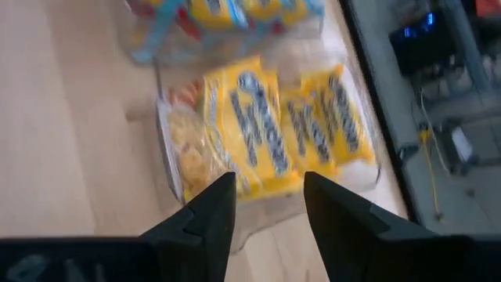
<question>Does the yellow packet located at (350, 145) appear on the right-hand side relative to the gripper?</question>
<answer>Yes.</answer>
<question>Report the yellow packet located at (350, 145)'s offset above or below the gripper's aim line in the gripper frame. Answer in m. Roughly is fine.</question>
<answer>Go 0.06 m down.</answer>
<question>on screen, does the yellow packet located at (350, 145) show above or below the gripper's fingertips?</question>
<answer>The yellow packet located at (350, 145) appears above the gripper's fingertips in the picture.</answer>
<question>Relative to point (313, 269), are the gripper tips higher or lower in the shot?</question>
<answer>The gripper tips are higher in the shot.</answer>
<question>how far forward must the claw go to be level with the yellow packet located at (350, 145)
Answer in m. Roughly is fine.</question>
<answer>The yellow packet located at (350, 145): 0.19 m.</answer>
